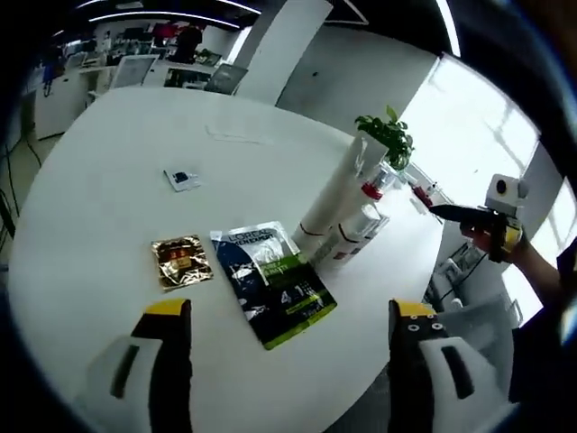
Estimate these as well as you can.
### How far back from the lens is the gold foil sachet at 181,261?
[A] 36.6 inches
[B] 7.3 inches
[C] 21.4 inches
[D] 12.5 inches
B

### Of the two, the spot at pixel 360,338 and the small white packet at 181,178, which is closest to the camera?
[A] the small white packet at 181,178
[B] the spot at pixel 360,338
B

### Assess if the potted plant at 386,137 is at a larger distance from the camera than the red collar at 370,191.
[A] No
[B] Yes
B

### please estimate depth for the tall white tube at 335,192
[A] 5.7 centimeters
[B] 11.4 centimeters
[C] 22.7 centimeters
C

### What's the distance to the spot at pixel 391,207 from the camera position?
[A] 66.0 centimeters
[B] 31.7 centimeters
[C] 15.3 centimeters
A

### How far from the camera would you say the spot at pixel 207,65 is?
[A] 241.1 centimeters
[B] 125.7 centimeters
A

